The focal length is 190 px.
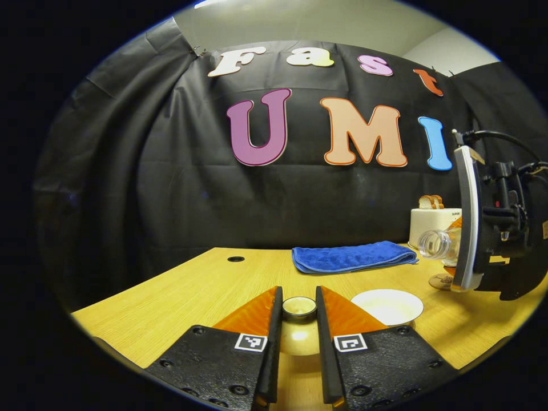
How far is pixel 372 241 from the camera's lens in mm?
615

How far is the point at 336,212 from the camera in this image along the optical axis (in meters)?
0.628

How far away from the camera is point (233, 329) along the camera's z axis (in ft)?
0.260

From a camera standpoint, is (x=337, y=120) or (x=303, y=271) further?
(x=337, y=120)

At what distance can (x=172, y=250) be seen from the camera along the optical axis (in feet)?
2.164

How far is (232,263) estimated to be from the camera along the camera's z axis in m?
0.508

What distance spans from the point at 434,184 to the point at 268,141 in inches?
28.20

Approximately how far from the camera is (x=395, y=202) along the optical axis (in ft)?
1.934

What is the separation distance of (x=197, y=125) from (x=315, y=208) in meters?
0.622

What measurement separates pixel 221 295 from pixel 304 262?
22.4 centimetres

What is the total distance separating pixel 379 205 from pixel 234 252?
576mm

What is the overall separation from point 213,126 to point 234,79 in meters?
0.317

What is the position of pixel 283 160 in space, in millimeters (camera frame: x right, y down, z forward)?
(34, -187, 651)

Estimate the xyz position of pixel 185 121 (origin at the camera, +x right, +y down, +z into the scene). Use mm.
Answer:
(-392, -401, 642)

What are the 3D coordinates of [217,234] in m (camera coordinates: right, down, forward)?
(-0.230, 0.128, 0.700)

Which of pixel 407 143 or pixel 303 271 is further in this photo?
pixel 407 143

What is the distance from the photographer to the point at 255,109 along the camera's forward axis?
0.657 metres

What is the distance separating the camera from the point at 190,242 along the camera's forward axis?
68.8cm

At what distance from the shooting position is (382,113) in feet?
1.844

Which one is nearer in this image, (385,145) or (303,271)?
(303,271)

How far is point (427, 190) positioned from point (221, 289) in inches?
32.05
